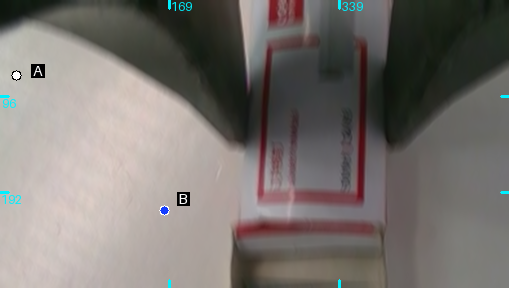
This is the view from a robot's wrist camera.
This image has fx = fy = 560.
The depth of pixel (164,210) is sixteen centimetres.
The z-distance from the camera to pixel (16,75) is eighteen centimetres.
